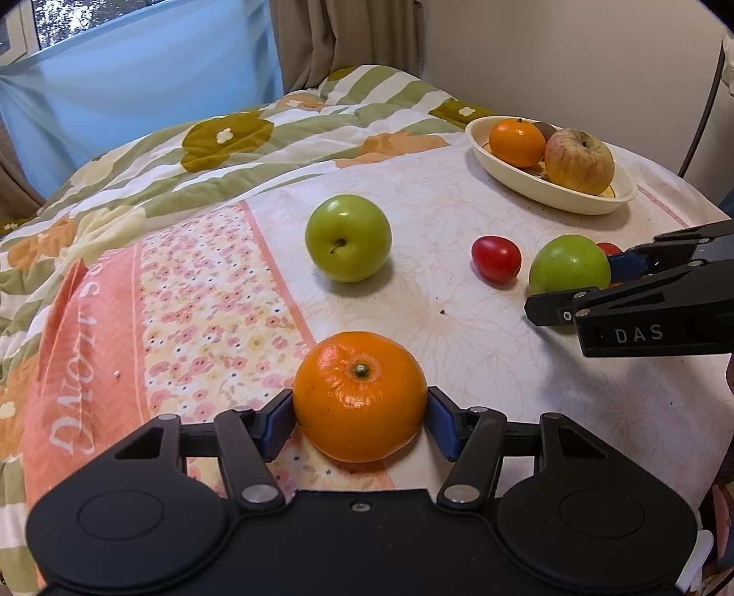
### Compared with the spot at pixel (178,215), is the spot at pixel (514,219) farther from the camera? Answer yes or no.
no

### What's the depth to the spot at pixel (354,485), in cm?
14

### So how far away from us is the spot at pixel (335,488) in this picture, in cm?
14

